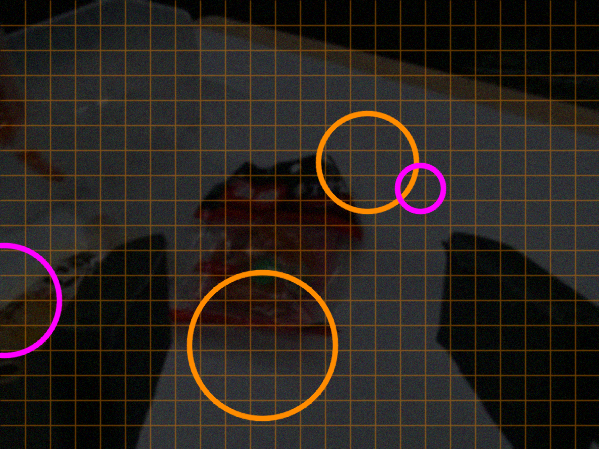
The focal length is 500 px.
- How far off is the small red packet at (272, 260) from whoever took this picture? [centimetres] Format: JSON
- {"estimate_cm": 28.1}
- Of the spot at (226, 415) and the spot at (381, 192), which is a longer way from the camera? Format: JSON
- {"estimate": "spot at (381, 192)"}
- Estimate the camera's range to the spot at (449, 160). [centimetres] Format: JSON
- {"estimate_cm": 37.8}
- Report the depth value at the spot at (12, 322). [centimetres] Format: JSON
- {"estimate_cm": 27.2}
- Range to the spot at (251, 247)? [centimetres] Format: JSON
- {"estimate_cm": 29.2}
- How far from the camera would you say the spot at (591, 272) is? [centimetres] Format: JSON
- {"estimate_cm": 28.7}
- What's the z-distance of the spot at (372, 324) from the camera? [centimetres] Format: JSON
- {"estimate_cm": 27.1}
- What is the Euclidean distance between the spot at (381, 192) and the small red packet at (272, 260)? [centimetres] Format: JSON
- {"estimate_cm": 11.3}
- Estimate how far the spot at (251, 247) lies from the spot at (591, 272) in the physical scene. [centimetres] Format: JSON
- {"estimate_cm": 19.1}
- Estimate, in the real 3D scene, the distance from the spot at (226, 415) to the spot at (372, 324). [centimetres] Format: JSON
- {"estimate_cm": 9.1}
